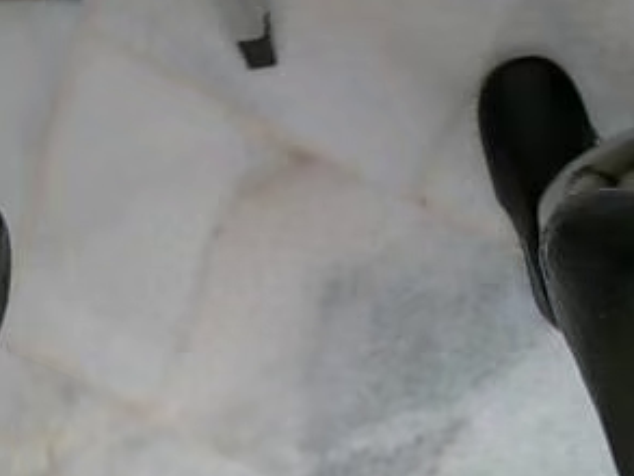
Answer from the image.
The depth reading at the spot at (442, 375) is 26.2 inches.
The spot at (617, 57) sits 23.8 inches from the camera.
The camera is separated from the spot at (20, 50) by 25.0 inches.
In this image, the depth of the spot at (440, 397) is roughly 26.3 inches.
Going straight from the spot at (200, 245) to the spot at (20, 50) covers 7.9 inches.
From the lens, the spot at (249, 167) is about 25.2 inches away.
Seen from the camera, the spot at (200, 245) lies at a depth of 25.9 inches.
